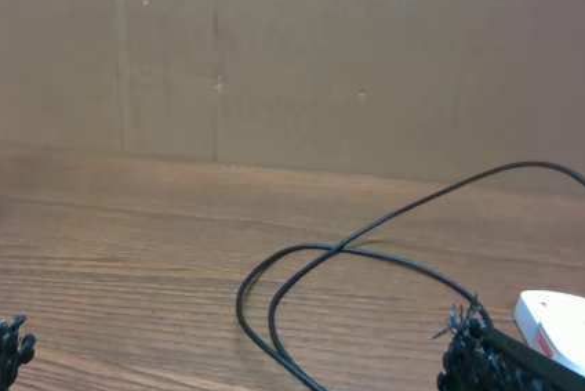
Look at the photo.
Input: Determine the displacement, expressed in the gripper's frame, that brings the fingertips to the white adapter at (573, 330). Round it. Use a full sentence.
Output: The TCP reaches the white adapter at (573, 330) after a tool-frame translation of 22 centimeters to the right, 14 centimeters down and 15 centimeters forward.
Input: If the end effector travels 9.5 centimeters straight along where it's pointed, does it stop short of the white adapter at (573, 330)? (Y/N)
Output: Y.
